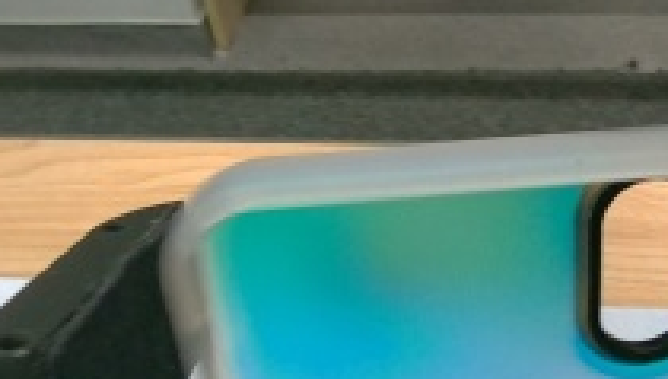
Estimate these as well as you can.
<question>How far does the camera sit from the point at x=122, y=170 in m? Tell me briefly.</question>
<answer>Somewhere near 0.33 meters.</answer>
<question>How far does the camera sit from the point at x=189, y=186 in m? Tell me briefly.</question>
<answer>Somewhere near 0.32 meters.</answer>
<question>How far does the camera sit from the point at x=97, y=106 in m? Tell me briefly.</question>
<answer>Somewhere near 1.43 meters.</answer>
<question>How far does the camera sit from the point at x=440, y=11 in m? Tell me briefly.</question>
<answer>Somewhere near 1.51 meters.</answer>
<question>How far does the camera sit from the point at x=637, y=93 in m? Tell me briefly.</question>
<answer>Somewhere near 1.25 meters.</answer>
